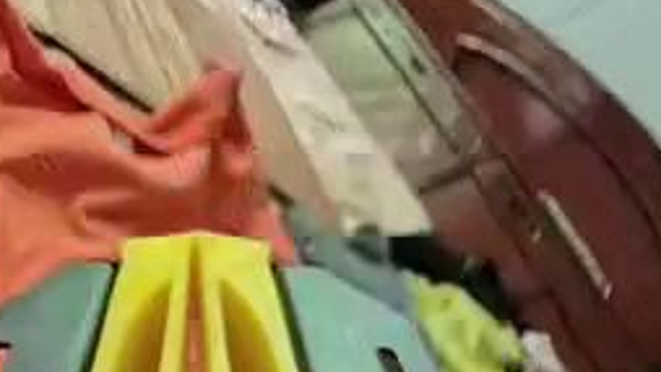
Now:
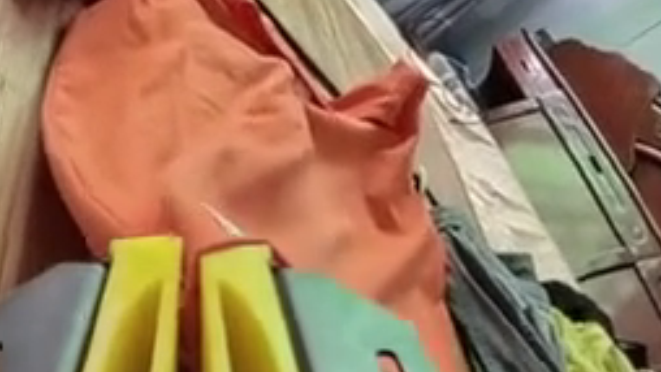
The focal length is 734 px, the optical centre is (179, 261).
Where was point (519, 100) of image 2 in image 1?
[330, 1]
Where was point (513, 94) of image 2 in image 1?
out of view
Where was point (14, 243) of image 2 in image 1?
out of view
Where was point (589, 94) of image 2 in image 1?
out of view
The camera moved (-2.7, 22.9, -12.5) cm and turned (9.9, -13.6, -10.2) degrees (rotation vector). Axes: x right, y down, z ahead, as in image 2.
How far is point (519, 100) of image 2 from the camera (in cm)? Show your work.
Same point in image 1: (330, 1)
Lens distortion: too large to triangulate
Estimated depth ≈ 219.4 cm
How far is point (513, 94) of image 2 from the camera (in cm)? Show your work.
Same point in image 1: out of view, so can't triangulate
Estimated depth ≈ 223.6 cm
